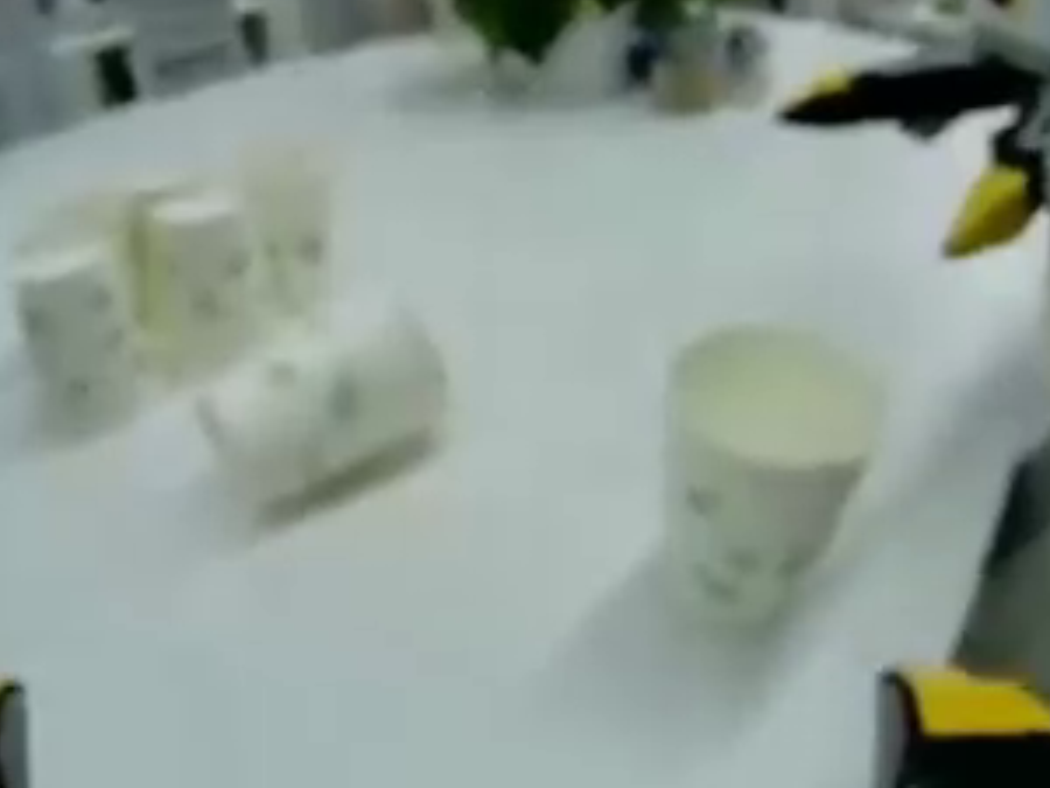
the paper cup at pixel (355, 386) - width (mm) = 59
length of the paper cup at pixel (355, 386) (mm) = 92
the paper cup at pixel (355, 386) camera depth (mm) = 280
